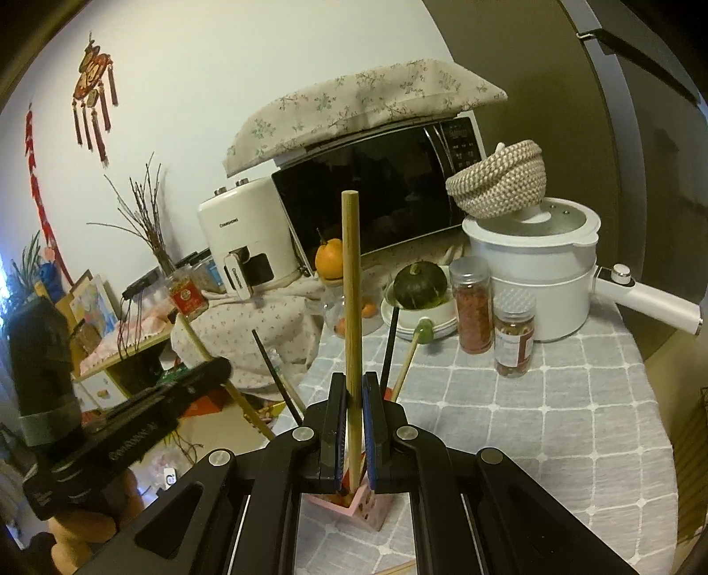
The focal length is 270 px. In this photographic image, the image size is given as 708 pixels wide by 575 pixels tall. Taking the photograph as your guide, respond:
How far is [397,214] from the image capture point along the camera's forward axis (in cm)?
54.3

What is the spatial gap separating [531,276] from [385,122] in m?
0.389

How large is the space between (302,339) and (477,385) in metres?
0.451

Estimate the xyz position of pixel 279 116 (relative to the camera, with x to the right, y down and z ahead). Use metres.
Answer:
(-0.147, -0.374, 0.411)

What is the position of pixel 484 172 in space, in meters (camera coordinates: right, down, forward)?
(0.171, -0.185, 0.301)

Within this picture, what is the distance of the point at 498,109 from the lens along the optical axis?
0.536m

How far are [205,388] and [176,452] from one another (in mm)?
965

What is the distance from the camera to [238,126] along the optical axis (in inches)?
26.24

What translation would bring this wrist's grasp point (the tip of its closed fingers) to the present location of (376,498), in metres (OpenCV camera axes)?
(0.019, 0.146, 0.089)

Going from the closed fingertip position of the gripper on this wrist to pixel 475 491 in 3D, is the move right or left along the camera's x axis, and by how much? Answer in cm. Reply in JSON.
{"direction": "right", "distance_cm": 3.3}

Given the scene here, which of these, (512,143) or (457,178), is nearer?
(457,178)

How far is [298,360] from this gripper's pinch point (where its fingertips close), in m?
0.614

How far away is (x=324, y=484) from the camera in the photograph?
0.066 m

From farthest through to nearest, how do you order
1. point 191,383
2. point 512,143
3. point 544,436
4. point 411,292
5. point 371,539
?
1. point 512,143
2. point 411,292
3. point 544,436
4. point 371,539
5. point 191,383

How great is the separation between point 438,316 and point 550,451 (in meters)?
0.266

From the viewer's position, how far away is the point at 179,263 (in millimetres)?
766

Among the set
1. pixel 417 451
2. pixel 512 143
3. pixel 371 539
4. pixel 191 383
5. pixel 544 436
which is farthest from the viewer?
pixel 512 143

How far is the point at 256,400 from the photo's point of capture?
0.769 meters

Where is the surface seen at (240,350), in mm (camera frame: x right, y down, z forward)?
(-307, 105, 676)

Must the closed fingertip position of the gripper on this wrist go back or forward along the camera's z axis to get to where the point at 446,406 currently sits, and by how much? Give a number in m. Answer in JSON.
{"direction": "forward", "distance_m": 0.213}

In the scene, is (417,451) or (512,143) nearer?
(417,451)

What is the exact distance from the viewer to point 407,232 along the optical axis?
565 mm

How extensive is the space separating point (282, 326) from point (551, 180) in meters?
0.759

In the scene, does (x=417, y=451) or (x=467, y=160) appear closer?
(x=417, y=451)

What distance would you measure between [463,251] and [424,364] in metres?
0.328

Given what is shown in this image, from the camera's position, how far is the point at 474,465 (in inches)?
2.60

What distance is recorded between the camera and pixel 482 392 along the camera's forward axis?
0.339 metres
